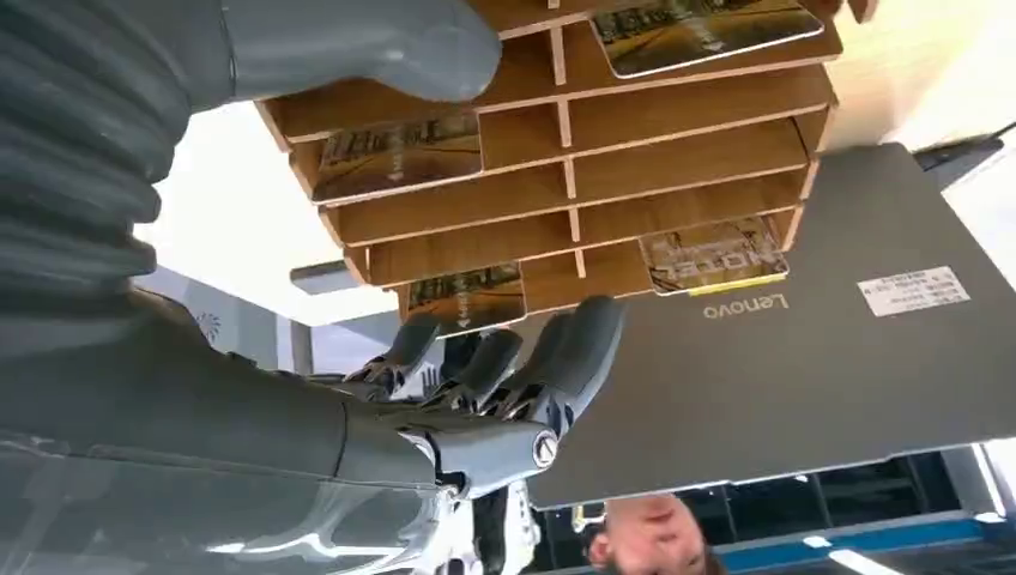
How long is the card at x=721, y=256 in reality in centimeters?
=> 5.3 cm
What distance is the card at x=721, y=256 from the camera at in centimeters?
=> 21.9 cm
